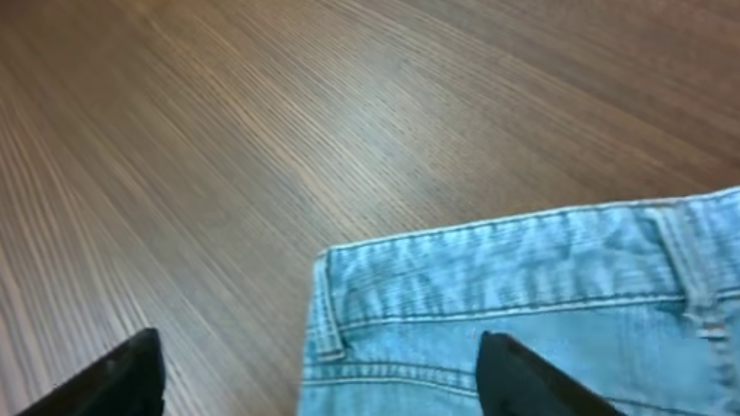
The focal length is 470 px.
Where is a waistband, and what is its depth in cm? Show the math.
Position in the image: (602, 255)
Edge pixels: (547, 211), (562, 309)
Size in pixels = √((562 - 547)² + (309 - 211)²) = 99 px
Real size ≈ 3.8 cm
Distance = focal length · real size / size in pixels = 470 · 3.8 / 99 = 18.0 cm
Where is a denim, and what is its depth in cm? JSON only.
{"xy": [644, 290], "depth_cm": 17.2}
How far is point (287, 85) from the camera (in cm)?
30.5
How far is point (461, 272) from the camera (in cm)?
19.8
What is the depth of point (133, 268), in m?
0.297
